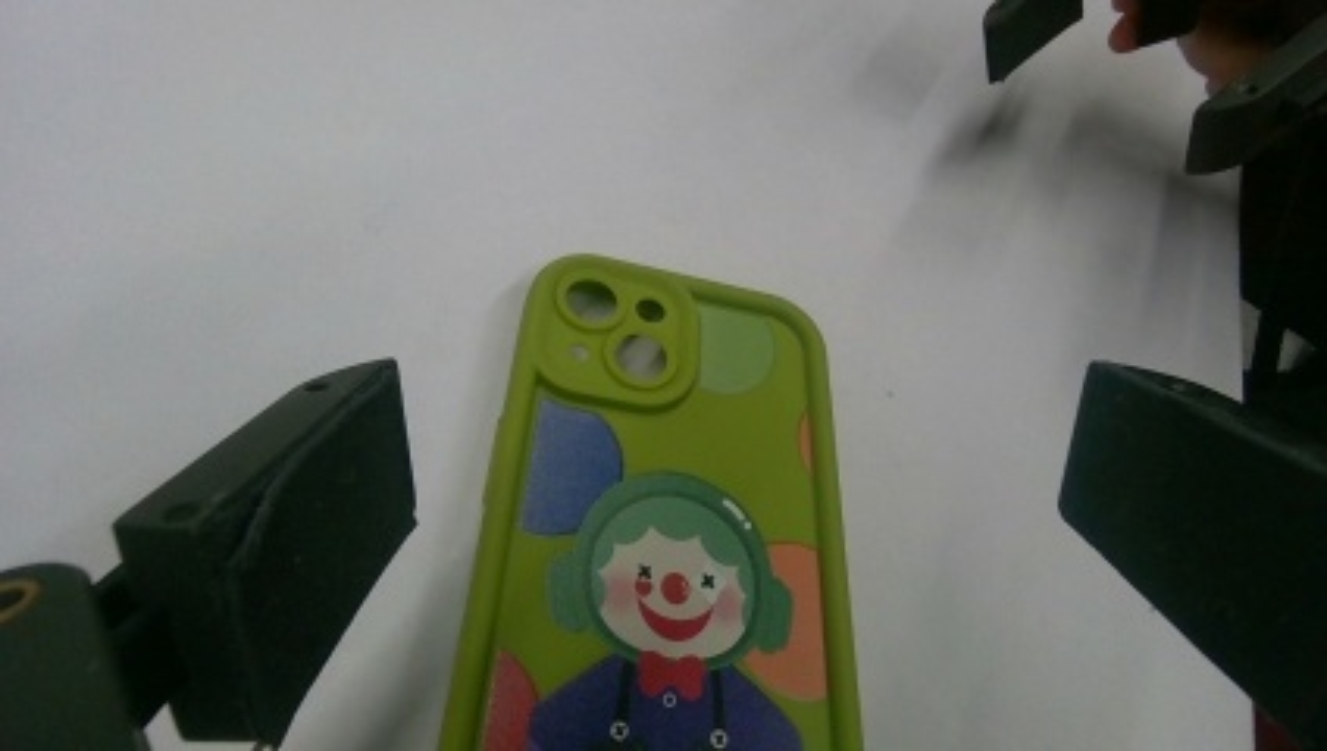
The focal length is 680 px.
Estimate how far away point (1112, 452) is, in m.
0.085
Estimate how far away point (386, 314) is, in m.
0.160
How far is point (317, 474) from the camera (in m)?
0.069
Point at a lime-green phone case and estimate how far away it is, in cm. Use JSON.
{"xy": [655, 633], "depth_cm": 12.7}
